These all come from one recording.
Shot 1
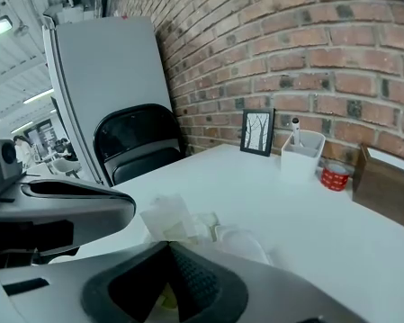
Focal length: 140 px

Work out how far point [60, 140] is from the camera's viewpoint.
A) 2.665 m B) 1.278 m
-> A
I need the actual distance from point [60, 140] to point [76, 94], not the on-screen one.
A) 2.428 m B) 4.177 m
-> B
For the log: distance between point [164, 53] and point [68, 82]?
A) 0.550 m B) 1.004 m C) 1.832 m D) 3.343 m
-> A
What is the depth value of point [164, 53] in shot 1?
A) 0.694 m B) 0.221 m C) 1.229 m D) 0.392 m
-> A
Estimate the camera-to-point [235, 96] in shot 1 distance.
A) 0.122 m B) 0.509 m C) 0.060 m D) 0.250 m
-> B
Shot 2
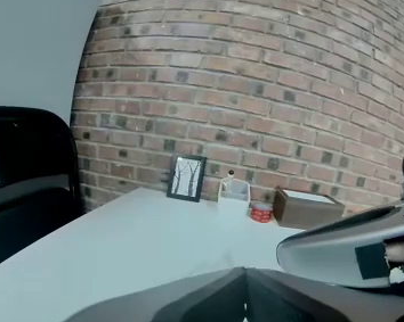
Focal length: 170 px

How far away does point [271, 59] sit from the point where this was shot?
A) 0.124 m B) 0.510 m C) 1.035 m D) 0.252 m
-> B
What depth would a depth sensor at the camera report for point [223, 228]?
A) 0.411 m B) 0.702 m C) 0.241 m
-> A
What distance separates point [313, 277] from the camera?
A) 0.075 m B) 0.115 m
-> A
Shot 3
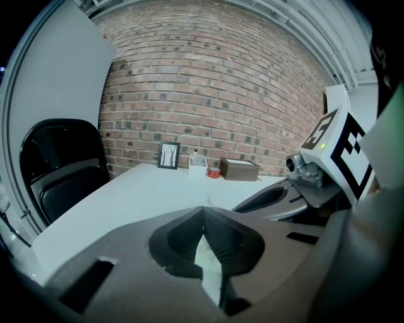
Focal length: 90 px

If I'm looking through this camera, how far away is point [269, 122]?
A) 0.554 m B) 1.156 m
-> A
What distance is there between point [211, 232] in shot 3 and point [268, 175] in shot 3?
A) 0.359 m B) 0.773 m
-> B
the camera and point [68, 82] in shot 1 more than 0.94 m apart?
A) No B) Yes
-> A
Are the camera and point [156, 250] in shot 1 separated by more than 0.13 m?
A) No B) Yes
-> A
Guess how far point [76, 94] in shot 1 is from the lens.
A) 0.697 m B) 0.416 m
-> B
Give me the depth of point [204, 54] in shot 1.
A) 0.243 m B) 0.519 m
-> B
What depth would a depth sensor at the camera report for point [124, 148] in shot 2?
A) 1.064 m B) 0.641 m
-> B
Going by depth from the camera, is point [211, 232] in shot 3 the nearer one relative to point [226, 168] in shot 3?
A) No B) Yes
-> B
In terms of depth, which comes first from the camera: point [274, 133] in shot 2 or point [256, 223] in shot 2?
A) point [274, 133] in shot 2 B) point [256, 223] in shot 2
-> B
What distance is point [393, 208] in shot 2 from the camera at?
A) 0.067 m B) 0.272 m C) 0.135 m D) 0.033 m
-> A
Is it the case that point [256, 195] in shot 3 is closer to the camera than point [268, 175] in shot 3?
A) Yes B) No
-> A
